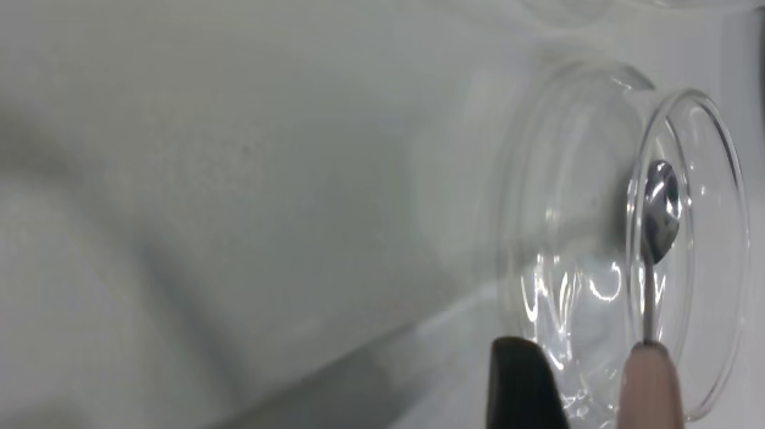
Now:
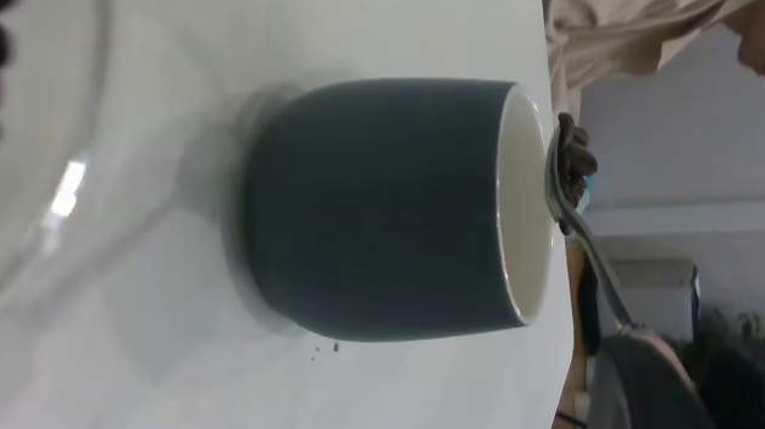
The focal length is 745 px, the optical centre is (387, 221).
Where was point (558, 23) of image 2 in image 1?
out of view
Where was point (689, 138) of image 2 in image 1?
out of view
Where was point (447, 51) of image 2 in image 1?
out of view
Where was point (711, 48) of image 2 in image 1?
out of view
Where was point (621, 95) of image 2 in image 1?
out of view
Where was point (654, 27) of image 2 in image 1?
out of view
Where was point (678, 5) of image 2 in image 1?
out of view
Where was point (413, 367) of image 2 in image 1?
out of view
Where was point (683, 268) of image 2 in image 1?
out of view
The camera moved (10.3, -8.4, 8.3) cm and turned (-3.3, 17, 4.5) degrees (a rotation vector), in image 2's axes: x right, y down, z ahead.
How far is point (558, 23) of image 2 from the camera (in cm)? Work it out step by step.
Same point in image 1: out of view, so can't triangulate
Estimated depth ≈ 103.2 cm
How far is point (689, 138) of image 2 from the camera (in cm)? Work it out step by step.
Same point in image 1: out of view, so can't triangulate
Estimated depth ≈ 203.7 cm
